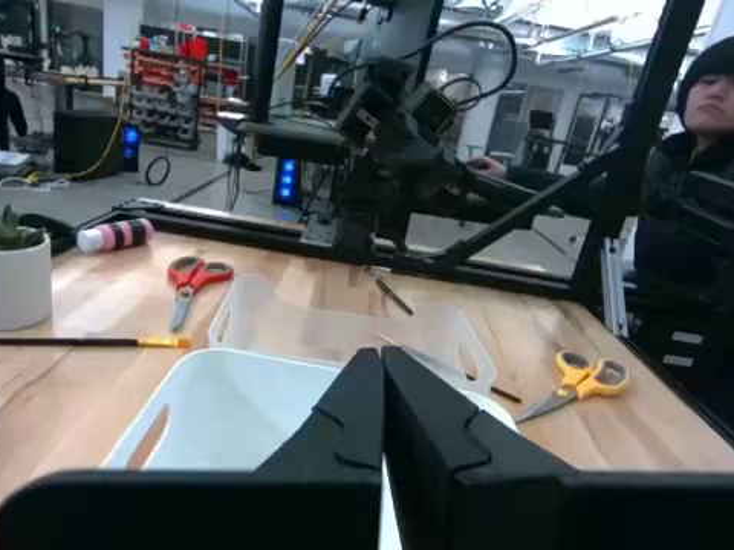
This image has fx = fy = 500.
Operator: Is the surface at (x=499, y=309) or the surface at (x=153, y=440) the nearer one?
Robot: the surface at (x=153, y=440)
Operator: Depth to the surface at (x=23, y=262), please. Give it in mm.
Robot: 403 mm
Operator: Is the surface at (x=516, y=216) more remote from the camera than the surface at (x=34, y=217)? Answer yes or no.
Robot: yes
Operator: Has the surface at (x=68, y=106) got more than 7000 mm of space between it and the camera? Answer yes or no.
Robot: no
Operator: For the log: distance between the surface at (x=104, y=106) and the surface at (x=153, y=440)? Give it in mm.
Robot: 4576 mm
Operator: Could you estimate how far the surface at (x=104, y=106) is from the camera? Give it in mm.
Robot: 4083 mm
